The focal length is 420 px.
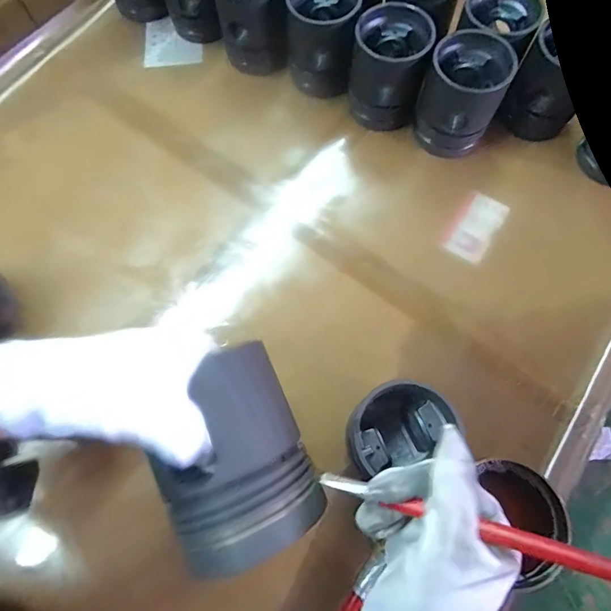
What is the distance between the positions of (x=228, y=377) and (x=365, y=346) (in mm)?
278

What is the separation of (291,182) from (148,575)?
46.1cm

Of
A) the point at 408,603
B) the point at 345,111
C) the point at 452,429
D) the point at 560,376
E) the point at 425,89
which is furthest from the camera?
the point at 345,111

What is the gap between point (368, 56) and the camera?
0.494m

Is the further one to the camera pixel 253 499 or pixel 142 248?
pixel 142 248

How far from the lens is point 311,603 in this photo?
41.1cm

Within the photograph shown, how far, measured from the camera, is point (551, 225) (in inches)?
21.05

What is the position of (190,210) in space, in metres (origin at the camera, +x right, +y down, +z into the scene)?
(-0.146, -0.121, 0.539)

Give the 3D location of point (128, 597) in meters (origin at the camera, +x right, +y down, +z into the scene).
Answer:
(-0.165, 0.274, 0.398)

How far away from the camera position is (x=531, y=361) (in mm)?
469

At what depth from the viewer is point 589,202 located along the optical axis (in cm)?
54.6

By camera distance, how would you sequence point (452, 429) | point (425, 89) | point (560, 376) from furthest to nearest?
point (425, 89) > point (560, 376) > point (452, 429)

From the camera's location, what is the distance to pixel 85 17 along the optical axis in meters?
0.666

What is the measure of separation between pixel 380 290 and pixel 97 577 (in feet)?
1.357

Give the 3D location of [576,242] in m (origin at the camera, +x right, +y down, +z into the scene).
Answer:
(0.334, -0.077, 0.524)

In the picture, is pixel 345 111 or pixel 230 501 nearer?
pixel 230 501

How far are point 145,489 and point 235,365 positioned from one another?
28.8cm

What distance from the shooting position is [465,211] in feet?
1.750

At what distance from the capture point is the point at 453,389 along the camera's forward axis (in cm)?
48.0

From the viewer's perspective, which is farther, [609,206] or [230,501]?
[609,206]

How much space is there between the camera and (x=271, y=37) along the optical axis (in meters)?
0.584

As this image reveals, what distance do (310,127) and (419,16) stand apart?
0.182m

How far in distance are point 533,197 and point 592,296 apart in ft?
0.482
